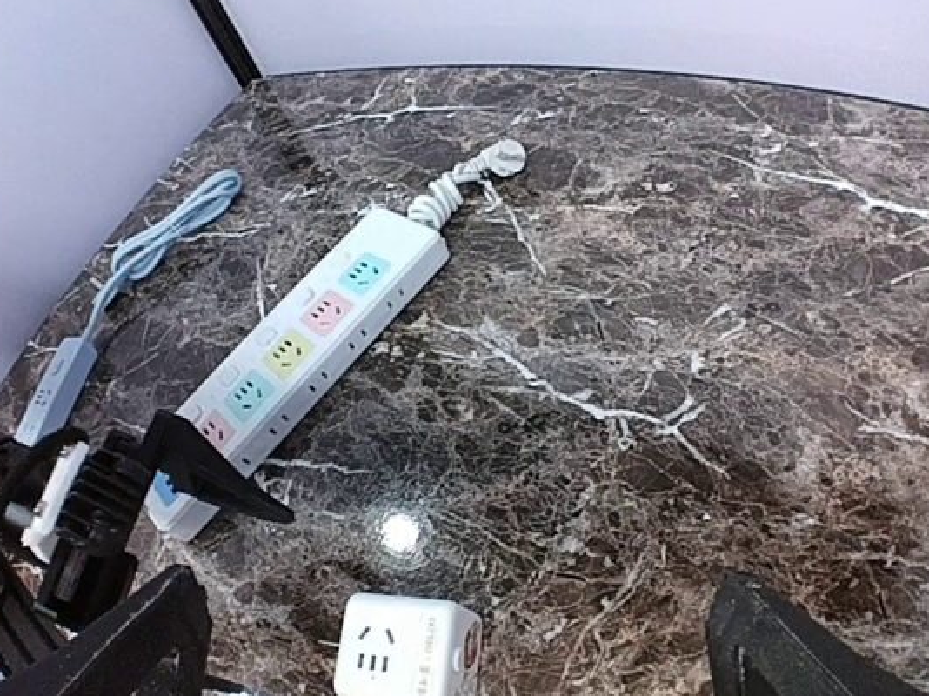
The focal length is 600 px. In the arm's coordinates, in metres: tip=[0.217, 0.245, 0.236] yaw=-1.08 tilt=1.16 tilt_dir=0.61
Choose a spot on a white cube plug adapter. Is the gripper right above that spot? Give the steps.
White cube plug adapter: at (411, 649)
Spot straight below the gripper: (584, 682)
Offset right in the image: about -0.074 m
Offset up in the image: about 0.017 m
Image right, in the arm's axes = (cos(yaw), sin(yaw)) = (cos(-1.08), sin(-1.08)) = (0.471, -0.882)
Image up, in the arm's axes = (-sin(yaw), cos(yaw)) = (0.882, 0.471)
Move = offset right * image right + offset up * image up = -0.074 * (0.471, -0.882) + 0.017 * (0.882, 0.471) = (-0.020, 0.073) m
New position = tip + move = (0.217, 0.245) + (-0.020, 0.073) = (0.197, 0.318) m
Distance to move = sqrt((-0.020)^2 + 0.073^2) = 0.076 m
Lined up (within 0.02 m)? 0.076 >= 0.02, so no
